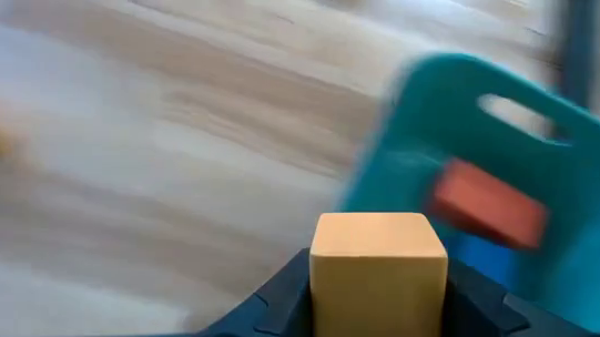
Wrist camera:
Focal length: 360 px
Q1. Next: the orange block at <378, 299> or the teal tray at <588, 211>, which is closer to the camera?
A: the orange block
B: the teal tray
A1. A

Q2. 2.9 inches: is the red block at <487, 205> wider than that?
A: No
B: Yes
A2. A

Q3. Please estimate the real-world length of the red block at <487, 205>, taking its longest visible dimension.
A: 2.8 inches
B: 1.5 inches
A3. A

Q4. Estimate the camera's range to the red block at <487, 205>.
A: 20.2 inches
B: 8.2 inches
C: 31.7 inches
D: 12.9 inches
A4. B

